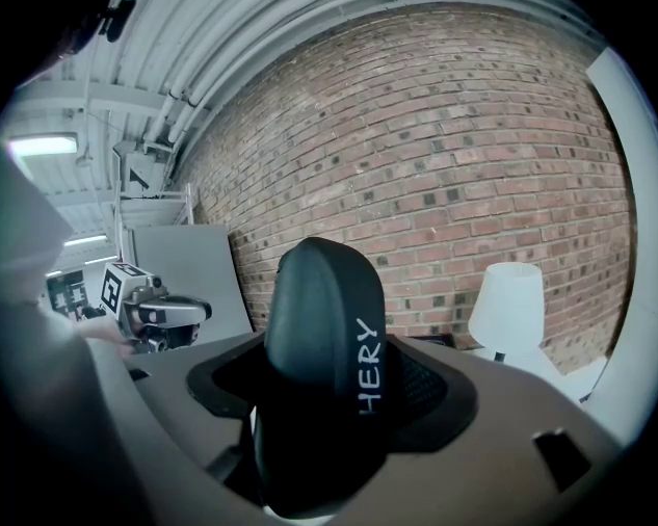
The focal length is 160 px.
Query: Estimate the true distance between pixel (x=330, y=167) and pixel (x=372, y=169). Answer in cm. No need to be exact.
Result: The Euclidean distance from pixel (x=330, y=167) to pixel (x=372, y=169) measures 17 centimetres.
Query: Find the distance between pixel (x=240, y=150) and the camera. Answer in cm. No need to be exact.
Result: From where the picture was taken, pixel (x=240, y=150) is about 77 centimetres away.
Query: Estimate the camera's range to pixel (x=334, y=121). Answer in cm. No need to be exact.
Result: Pixel (x=334, y=121) lies at roughly 51 centimetres from the camera.
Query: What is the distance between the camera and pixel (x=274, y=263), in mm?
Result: Measured from the camera, pixel (x=274, y=263) is 789 millimetres away.
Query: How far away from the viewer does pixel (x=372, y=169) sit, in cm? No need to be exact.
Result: The z-distance from the camera to pixel (x=372, y=169) is 50 centimetres.
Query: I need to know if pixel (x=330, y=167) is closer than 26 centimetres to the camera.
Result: no
